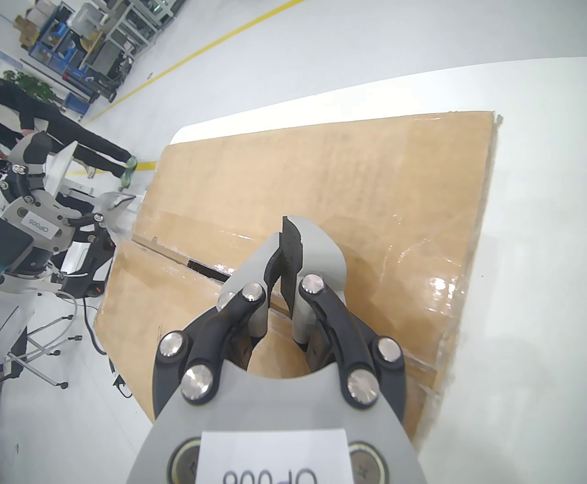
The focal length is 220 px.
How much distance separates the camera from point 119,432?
1322 millimetres

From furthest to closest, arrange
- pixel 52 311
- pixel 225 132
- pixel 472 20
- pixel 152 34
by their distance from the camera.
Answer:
pixel 152 34 → pixel 52 311 → pixel 472 20 → pixel 225 132

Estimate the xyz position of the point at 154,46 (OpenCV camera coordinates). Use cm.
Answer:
(-226.4, -325.9, 357.1)

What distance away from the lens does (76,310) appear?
2068 mm

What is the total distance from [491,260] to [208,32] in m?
3.45

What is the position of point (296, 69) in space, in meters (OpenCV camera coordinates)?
(0.076, -1.084, 1.410)

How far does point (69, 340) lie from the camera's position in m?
2.02

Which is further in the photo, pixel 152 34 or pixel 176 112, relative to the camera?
pixel 152 34

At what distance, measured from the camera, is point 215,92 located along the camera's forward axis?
1.91 meters

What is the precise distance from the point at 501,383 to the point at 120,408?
2.07 m

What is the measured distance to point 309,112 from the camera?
38.4cm

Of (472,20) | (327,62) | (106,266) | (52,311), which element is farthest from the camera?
(52,311)

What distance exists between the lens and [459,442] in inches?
6.77

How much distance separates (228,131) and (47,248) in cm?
39.4

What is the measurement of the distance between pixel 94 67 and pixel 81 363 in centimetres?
507.1

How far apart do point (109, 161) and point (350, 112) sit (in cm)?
281.3

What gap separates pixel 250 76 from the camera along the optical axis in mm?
1681

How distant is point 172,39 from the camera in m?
3.15

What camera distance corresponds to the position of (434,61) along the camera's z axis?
0.93m

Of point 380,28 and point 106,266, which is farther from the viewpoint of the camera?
point 106,266

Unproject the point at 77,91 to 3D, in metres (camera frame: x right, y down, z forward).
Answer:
(-4.860, -3.326, 4.716)

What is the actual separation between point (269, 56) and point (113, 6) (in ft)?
15.03

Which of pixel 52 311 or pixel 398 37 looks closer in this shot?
pixel 398 37
